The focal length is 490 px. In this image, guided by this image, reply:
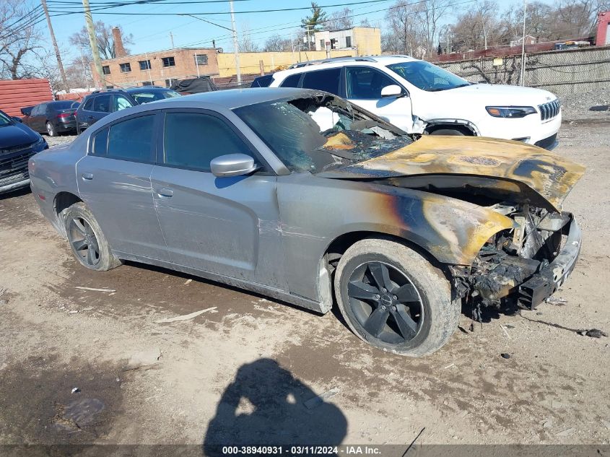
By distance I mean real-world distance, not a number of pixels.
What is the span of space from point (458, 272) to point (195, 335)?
212 cm

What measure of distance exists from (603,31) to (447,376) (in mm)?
39518

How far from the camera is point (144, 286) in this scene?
16.1ft

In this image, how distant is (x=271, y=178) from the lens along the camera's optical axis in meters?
3.46

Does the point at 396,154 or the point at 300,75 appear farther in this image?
the point at 300,75

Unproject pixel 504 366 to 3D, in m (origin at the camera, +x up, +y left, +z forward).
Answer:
(-0.88, -1.28, 3.12)

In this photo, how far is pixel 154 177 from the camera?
4.09m

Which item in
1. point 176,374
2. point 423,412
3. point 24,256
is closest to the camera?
point 423,412

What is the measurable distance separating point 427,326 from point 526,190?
3.44ft

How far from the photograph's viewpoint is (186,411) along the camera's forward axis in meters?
2.99

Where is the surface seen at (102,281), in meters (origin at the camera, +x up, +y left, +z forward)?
(-0.56, 2.12, 5.12)

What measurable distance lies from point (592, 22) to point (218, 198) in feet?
213

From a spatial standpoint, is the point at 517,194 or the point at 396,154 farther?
the point at 396,154

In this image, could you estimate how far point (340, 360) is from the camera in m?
3.33

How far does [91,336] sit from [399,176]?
2.81m

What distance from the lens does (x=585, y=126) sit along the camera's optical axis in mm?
12016

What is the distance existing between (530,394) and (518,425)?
30 cm

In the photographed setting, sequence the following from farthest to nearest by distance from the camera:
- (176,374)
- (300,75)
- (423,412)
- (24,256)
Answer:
(300,75)
(24,256)
(176,374)
(423,412)

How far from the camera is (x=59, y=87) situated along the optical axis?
4444 centimetres

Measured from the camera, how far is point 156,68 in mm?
54875

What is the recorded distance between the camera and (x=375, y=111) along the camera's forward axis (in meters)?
7.86

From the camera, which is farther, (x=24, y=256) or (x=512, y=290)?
(x=24, y=256)

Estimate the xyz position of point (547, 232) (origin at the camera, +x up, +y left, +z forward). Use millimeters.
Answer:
(-32, -1809, 3635)
